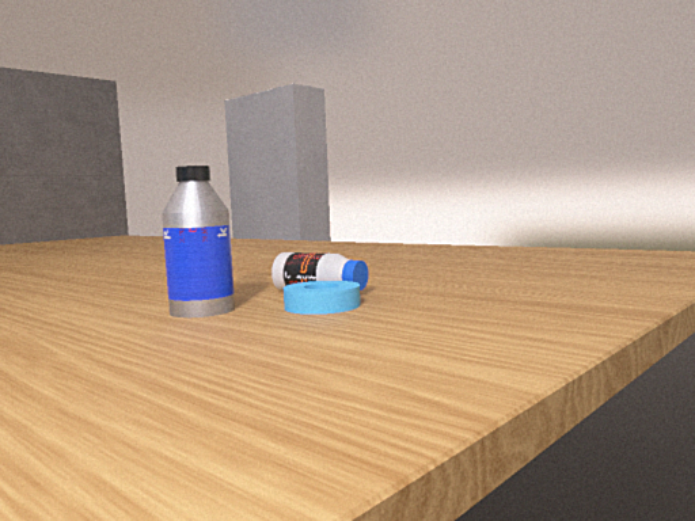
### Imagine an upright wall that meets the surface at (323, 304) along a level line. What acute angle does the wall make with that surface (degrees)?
0°

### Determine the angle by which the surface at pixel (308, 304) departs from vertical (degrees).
0°

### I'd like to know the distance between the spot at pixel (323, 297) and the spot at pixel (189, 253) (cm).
12 cm

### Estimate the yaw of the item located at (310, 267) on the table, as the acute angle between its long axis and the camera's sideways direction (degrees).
33°

